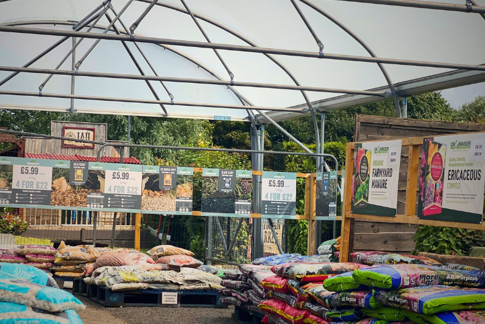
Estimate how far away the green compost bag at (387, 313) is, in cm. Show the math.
Endpoints: (362, 313), (404, 313)
True size ≈ 36.6 cm
Apparent size = 404 - 362 = 42 px
Focal length ≈ 610 px
Distance = focal length × true size / apparent size = 610 × 36.6 / 42 = 531.6 cm
